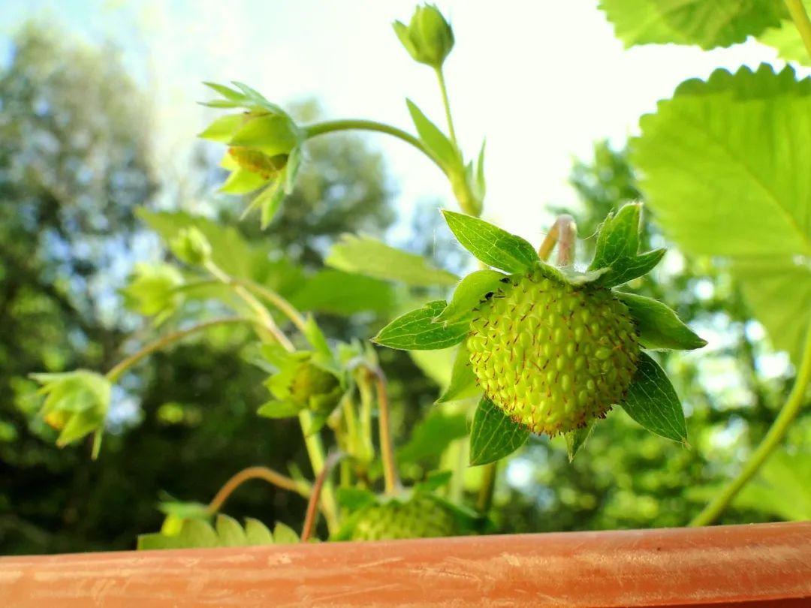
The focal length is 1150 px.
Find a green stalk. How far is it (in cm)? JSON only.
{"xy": [368, 127], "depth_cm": 17.1}
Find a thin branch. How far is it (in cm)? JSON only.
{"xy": [257, 475], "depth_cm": 20.2}
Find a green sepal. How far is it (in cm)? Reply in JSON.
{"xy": [422, 330], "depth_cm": 14.6}
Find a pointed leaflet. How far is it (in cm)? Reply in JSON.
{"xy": [384, 262], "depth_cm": 18.9}
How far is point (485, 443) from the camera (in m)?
0.149
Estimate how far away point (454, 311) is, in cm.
14.4
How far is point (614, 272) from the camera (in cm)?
14.2
